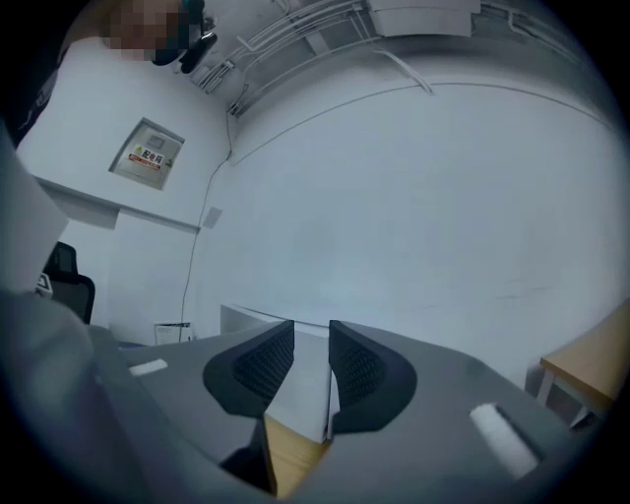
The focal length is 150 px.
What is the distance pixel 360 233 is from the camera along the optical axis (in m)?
0.551

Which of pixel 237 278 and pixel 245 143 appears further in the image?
pixel 245 143

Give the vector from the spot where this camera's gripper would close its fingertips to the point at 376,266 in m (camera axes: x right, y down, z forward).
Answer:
(0.227, 0.007, 0.393)

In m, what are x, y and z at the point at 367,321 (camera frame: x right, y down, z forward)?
(0.187, 0.251, 0.473)

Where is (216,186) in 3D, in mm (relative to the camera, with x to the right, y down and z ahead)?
(-897, -575, 1166)

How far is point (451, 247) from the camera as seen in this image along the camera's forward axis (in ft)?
1.270

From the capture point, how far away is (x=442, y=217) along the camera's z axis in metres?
0.415

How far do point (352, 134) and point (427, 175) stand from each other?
17.57 inches

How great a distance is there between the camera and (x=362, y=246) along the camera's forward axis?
0.537m

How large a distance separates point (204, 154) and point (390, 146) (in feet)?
5.168

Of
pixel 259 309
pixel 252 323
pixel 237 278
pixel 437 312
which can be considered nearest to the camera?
pixel 252 323

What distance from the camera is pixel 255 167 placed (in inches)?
40.40

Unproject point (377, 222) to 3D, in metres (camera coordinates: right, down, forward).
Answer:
(0.237, -0.098, 0.527)

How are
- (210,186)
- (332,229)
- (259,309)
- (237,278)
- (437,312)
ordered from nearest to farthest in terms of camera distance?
(437,312), (332,229), (259,309), (237,278), (210,186)

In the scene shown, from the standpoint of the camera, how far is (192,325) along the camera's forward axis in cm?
94.8

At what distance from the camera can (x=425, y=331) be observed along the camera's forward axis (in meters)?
0.375

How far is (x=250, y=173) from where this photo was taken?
1.039 m

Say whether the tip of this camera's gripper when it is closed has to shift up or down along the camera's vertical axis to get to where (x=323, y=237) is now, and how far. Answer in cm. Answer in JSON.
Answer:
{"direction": "up", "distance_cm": 10.1}

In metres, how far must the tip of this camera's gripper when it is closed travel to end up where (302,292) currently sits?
0.531

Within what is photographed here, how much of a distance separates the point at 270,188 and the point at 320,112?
2.161ft

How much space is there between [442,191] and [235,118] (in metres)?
2.297

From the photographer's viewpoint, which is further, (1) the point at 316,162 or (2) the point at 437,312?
(1) the point at 316,162

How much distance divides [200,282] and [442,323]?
60.92 inches

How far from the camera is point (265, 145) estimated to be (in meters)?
1.045

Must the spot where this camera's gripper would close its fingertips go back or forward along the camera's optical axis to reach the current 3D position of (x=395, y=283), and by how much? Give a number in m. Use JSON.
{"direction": "forward", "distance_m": 0.352}

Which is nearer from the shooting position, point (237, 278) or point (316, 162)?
point (316, 162)

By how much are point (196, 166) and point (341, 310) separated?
161.3cm
